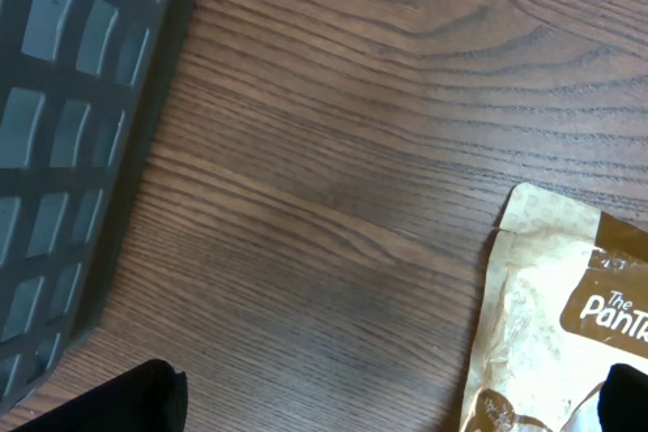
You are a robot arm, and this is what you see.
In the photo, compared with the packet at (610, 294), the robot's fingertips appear lower.
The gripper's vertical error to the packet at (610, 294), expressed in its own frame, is 0.043 metres down.
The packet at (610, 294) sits 0.156 metres from the gripper's fingertips.
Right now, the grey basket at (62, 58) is 0.152 metres from the gripper tips.
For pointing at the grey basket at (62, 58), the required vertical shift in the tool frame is up.
